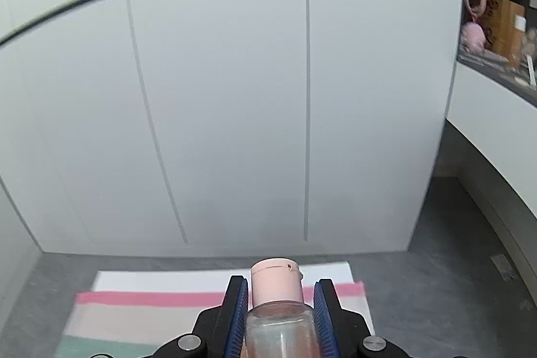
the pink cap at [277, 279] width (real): 2.0 cm.
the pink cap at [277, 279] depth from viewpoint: 11.2 cm.
